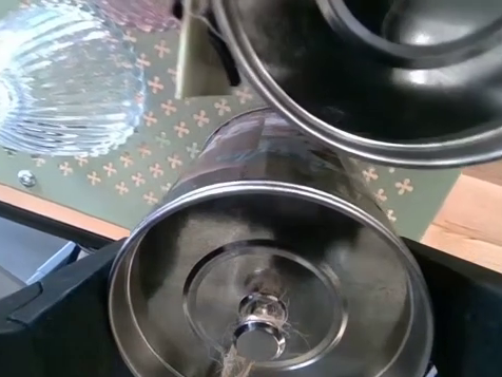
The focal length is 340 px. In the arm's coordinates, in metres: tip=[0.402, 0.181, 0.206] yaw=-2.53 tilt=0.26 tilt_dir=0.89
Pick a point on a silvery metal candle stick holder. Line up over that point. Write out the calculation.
Silvery metal candle stick holder: at (269, 280)
Going straight down, the gripper lands at: (271, 248)
Gap right in the picture ≈ 0.004 m
Gap up in the picture ≈ 0.009 m (measured parallel to the ground, though from here the point appears below the landing spot)
Picture right, in the arm's axes = (cos(yaw), sin(yaw)) = (cos(-2.53), sin(-2.53)) = (-0.819, -0.574)
Picture up, in the arm's axes = (-sin(yaw), cos(yaw)) = (0.574, -0.819)
Move = gap right × picture right + gap up × picture up = 0.004 × (-0.819, -0.574) + 0.009 × (0.574, -0.819) = (0.002, -0.010) m
Target = tip + move = (0.402, 0.181) + (0.002, -0.010) = (0.404, 0.171) m
Distance to move = √(0.002² + (-0.010)²) = 0.010 m
Lined up to begin with (within 0.02 m)? 0.010 < 0.02, so yes
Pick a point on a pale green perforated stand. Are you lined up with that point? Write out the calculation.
Pale green perforated stand: at (136, 164)
Going straight down, the gripper lands at: (271, 248)
Gap right in the picture ≈ -0.077 m
Gap up in the picture ≈ 0.002 m
Picture right, in the arm's axes = (cos(yaw), sin(yaw)) = (cos(-2.53), sin(-2.53)) = (-0.819, -0.574)
Picture up, in the arm's axes = (-sin(yaw), cos(yaw)) = (0.574, -0.819)
Move = gap right × picture right + gap up × picture up = -0.077 × (-0.819, -0.574) + 0.002 × (0.574, -0.819) = (0.064, 0.043) m
Target = tip + move = (0.402, 0.181) + (0.064, 0.043) = (0.466, 0.224) m
Distance to move = √(0.064² + 0.043²) = 0.077 m
Lined up (within 0.02 m)? 0.077 ≥ 0.02, so no
